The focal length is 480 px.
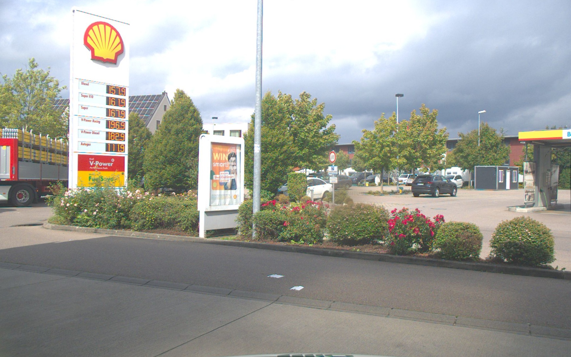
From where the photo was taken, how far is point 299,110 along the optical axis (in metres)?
30.8

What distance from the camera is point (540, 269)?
7.92 m

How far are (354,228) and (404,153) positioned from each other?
30136mm

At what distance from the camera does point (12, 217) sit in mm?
19610

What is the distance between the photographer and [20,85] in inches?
2366

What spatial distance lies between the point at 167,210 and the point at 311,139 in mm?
17745

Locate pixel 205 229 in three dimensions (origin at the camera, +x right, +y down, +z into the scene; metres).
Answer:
(-2.29, 1.39, 12.97)

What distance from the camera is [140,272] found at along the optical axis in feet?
26.1

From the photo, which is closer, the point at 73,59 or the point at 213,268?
the point at 213,268

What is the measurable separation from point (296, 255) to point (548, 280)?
15.0 feet

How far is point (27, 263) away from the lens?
9.00 metres

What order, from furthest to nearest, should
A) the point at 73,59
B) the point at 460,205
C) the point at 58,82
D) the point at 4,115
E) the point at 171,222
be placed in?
1. the point at 4,115
2. the point at 58,82
3. the point at 460,205
4. the point at 73,59
5. the point at 171,222

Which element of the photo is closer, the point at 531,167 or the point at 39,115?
the point at 531,167

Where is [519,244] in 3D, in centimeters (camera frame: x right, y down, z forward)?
(396, 114, 831)

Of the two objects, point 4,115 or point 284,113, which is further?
point 4,115

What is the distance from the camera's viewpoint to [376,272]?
26.6 feet

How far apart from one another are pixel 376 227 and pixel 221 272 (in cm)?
367

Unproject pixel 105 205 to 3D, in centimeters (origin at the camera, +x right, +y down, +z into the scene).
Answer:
(-554, 84, 1439)

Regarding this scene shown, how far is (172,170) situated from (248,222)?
20203 millimetres

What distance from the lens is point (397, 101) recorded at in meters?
41.8

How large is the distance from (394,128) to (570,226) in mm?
22927

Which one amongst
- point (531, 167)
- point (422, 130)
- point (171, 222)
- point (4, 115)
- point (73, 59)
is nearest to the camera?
point (171, 222)

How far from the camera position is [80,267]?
8520 millimetres
